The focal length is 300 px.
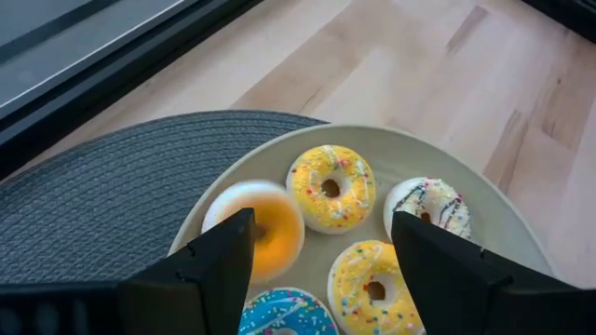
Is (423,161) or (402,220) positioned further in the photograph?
(423,161)

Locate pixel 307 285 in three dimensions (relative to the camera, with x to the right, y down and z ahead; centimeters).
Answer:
(0.4, 6.0, 15.7)

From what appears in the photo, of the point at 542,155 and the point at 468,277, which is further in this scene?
the point at 542,155

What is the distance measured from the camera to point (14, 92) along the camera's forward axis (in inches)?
7.59

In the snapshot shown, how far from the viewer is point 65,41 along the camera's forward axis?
217 millimetres

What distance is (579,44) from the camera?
0.31 metres

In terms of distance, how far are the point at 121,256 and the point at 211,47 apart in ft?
0.55

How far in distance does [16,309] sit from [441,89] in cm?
27.6

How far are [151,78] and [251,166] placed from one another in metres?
0.12

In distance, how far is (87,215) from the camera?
0.17 m

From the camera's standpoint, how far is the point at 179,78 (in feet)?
0.73

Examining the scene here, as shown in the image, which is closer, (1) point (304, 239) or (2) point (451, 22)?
(1) point (304, 239)

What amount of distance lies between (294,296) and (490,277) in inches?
3.81

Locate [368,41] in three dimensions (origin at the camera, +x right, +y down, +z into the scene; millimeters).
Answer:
(60, -114, 265)

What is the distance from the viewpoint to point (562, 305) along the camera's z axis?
1.90 inches

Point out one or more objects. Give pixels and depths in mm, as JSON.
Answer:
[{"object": "pale-yellow plate", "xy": [485, 199], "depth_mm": 182}, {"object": "grey round mat", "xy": [112, 195], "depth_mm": 175}]

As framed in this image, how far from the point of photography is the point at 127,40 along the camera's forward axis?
22.2 centimetres

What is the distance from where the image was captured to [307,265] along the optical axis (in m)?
0.16
